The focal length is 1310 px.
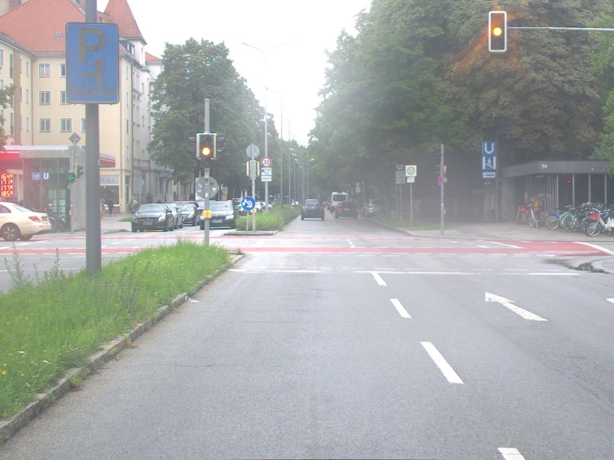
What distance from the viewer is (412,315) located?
17251mm

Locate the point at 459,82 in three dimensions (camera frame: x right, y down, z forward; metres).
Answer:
(8.60, -8.26, 74.09)

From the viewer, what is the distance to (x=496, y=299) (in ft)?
66.4

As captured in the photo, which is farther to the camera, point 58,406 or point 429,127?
point 429,127

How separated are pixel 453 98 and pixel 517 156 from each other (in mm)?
4845

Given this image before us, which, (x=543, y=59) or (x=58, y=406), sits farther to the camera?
(x=543, y=59)

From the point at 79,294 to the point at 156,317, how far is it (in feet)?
3.78

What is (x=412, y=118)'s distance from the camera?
232 ft

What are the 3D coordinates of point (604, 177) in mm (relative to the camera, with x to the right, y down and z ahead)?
(13490, -2373, 59348)

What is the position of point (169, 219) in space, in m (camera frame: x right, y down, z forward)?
(-6.76, -0.50, 64.88)

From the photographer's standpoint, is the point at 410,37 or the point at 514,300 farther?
the point at 410,37

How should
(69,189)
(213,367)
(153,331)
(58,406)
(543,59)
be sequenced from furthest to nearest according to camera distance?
(543,59), (69,189), (153,331), (213,367), (58,406)

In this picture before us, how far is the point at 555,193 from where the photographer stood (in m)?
62.8

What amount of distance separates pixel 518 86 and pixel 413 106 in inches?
228

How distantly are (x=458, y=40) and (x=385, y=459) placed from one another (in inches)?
2742

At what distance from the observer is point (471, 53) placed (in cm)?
7530

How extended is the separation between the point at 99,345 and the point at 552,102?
60739 millimetres

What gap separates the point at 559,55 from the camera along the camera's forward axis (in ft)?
231

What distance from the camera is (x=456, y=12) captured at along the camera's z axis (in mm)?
75011

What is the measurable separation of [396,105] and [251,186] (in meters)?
19.0

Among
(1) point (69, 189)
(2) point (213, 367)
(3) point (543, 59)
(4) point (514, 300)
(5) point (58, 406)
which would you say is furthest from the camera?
(3) point (543, 59)

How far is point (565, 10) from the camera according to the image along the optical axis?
72532 millimetres

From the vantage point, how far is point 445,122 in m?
70.4
